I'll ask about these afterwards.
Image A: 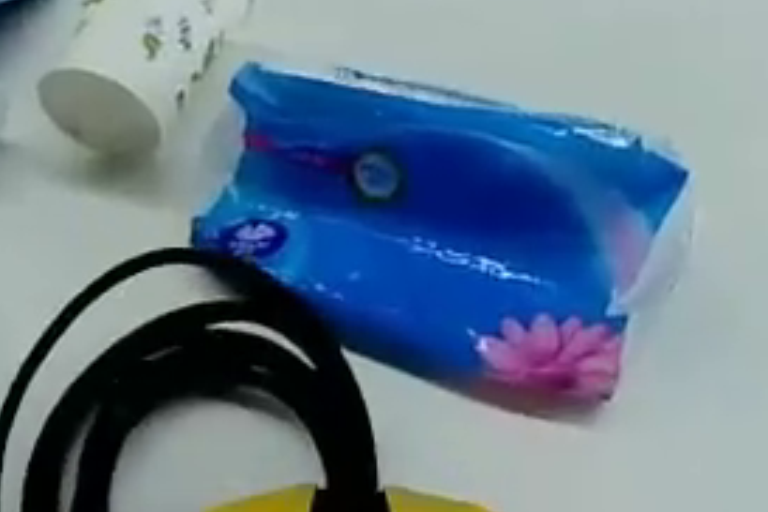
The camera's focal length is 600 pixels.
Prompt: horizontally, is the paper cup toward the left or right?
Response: left

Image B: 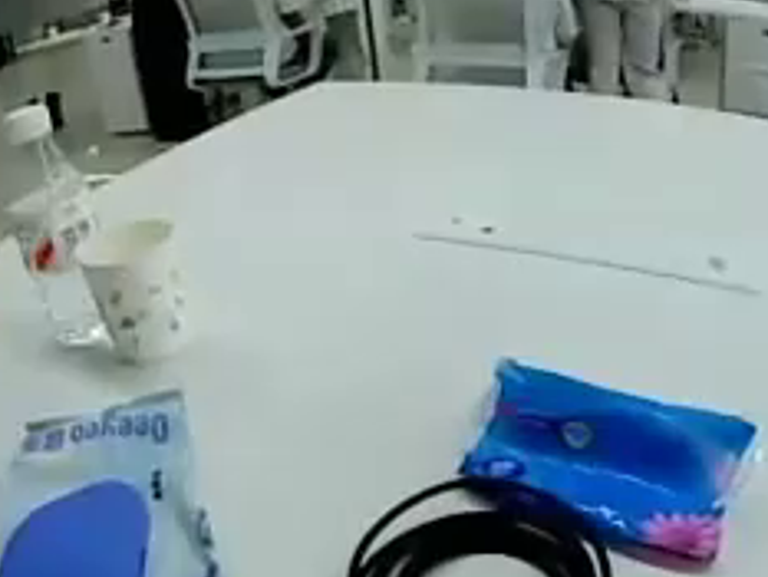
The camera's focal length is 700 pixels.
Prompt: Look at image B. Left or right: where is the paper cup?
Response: left

